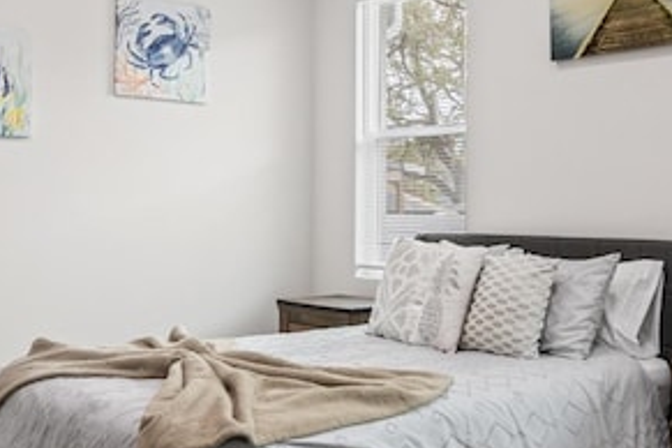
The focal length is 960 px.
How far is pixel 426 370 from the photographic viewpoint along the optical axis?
3185 millimetres

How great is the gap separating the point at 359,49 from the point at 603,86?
1816 millimetres

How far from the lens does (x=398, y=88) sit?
522cm

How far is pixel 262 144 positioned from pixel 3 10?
4.89 ft

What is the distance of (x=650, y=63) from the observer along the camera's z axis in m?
3.69

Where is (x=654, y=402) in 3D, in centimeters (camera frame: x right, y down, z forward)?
(112, 64, 326)

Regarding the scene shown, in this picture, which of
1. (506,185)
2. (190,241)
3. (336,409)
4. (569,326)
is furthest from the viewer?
(190,241)

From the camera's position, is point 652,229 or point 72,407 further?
point 652,229

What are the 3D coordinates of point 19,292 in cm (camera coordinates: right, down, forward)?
(-145, 31, 477)

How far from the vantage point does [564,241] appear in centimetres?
390

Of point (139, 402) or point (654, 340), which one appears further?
point (654, 340)

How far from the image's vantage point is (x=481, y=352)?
352 cm

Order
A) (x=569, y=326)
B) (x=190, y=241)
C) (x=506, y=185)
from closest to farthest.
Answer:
(x=569, y=326)
(x=506, y=185)
(x=190, y=241)

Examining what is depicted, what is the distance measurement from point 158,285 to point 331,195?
3.58 feet

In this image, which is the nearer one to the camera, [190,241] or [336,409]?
[336,409]

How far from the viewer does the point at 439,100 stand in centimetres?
490

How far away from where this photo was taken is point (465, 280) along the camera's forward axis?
3.70m

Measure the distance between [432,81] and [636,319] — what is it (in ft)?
6.44

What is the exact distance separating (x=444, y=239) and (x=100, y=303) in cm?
176

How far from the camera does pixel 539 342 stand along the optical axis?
3.48m

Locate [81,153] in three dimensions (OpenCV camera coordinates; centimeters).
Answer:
(-121, -35, 493)

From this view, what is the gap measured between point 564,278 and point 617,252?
10.1 inches

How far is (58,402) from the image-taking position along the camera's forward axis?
2.95 m
